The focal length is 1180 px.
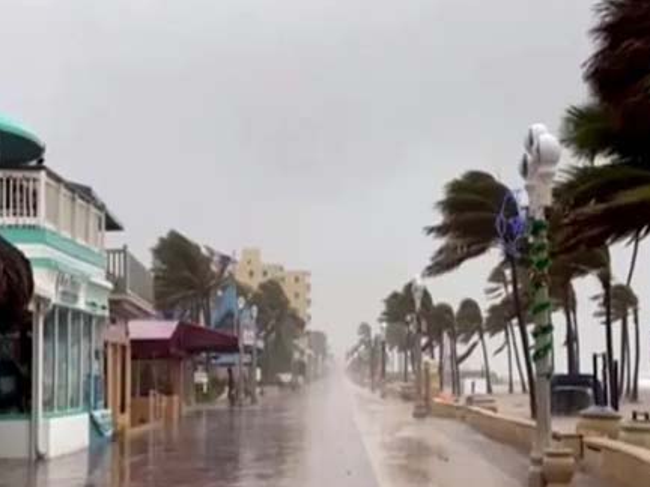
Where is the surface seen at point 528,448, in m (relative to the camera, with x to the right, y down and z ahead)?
(3.60, 3.63, 20.80)

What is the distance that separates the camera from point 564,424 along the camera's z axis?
27266mm

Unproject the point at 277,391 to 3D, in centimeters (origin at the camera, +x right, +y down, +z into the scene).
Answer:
(-311, 975, 7779)

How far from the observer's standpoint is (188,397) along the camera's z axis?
49.4m

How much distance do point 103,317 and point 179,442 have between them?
3.03 metres

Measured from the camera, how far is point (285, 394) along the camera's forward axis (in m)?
71.5

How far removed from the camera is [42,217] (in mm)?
19145

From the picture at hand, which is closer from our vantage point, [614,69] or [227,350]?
[614,69]

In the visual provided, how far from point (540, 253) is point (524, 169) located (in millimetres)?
1319

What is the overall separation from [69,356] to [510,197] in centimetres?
1497

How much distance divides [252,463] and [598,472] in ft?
18.7

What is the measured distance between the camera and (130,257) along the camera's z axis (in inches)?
1199

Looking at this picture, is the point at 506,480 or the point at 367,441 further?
the point at 367,441

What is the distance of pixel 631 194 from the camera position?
56.8ft

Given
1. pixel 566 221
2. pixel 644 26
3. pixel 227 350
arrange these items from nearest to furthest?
pixel 644 26
pixel 566 221
pixel 227 350

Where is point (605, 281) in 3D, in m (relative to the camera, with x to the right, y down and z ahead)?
(8.99, 1.23, 37.75)

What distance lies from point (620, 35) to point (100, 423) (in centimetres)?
1375

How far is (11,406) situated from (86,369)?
309 cm

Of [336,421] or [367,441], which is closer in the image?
[367,441]

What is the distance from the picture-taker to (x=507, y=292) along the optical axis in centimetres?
6881

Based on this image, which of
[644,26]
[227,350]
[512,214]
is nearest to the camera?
[644,26]

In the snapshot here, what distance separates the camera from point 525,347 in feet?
120

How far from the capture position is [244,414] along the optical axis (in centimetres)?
4003
